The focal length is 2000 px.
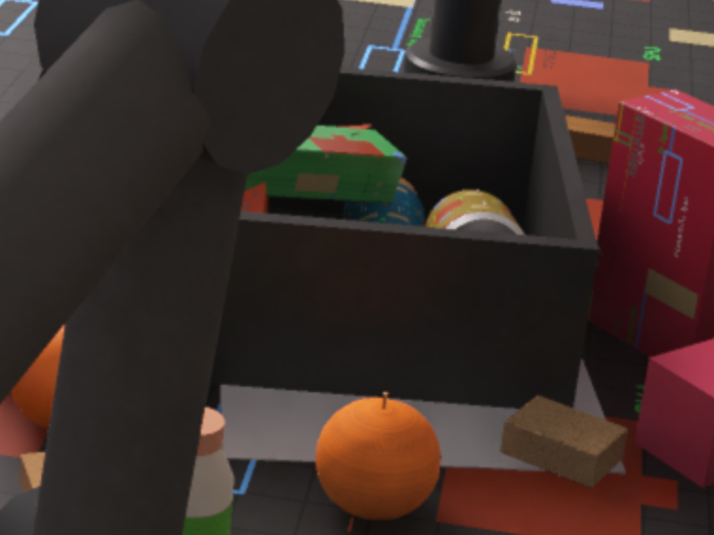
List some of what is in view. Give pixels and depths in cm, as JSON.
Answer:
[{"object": "box", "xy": [564, 440], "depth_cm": 124.0}]

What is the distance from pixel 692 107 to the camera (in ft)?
4.53

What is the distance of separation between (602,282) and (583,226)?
13.6 centimetres

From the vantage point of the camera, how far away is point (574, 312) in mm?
1289

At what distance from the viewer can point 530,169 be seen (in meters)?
1.56

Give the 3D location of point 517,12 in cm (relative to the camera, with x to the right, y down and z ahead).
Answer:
(16.8, -26.7, 209.6)

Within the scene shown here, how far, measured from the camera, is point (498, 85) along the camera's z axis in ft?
5.02

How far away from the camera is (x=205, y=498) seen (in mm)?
1041

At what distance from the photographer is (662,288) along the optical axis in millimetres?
1383

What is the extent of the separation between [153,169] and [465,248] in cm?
54.5

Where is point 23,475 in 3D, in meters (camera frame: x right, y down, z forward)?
(-0.196, 0.122, 1.169)

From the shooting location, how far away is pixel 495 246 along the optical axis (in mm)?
1269

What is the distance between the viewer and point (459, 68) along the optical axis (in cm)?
181.5
